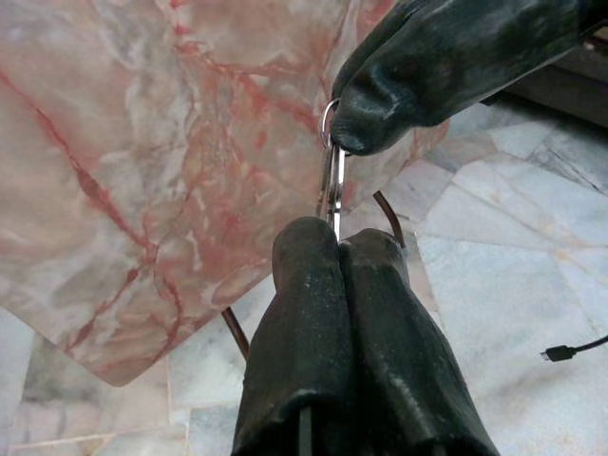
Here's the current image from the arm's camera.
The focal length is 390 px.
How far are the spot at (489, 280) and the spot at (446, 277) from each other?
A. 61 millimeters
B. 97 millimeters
B
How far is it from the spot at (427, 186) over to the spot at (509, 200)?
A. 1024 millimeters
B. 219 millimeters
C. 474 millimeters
B
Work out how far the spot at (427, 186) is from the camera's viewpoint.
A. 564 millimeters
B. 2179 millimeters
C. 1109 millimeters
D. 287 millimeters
C
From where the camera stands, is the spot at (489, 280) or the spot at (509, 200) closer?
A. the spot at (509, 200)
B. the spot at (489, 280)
B
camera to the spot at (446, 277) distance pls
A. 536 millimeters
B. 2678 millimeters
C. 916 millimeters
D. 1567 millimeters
C
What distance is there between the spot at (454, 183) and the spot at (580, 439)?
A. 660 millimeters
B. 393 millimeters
A
